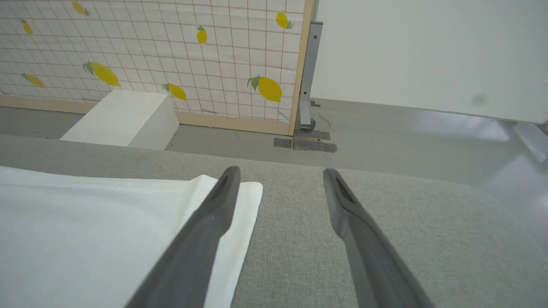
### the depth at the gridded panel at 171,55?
From where the picture was taken, the gridded panel at 171,55 is about 661 millimeters away.

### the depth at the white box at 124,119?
From where the picture was taken, the white box at 124,119 is about 666 millimeters away.

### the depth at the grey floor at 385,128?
From where the picture was taken, the grey floor at 385,128 is about 935 millimeters away.

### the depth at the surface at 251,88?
From where the picture was taken, the surface at 251,88 is about 717 millimeters away.

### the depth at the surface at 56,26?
From where the picture was taken, the surface at 56,26 is about 616 millimeters away.

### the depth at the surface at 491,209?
From where the picture was taken, the surface at 491,209 is about 275 millimeters away.

